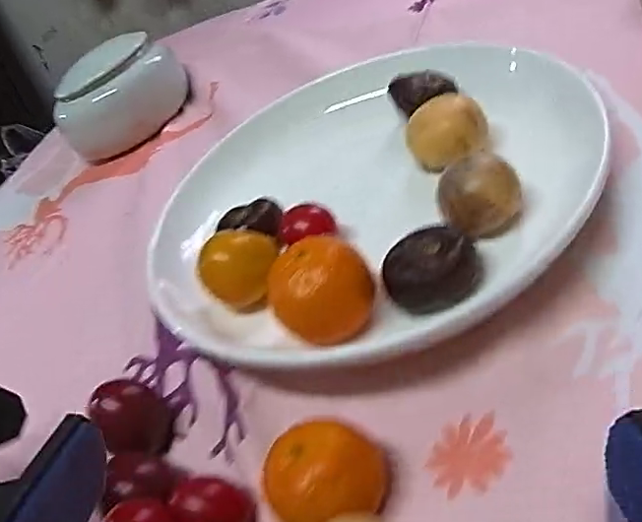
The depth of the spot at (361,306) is 24.8 centimeters.
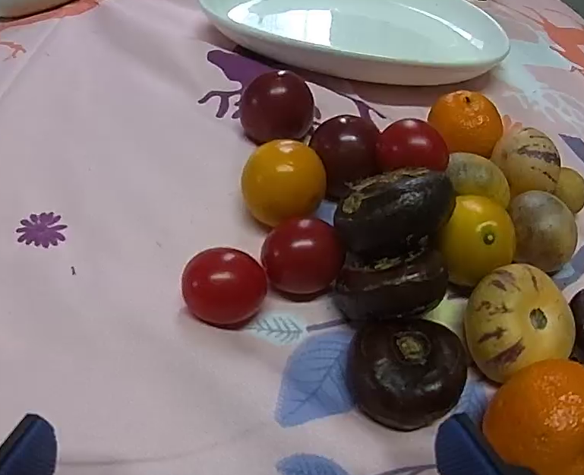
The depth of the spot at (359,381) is 14.5 centimeters.
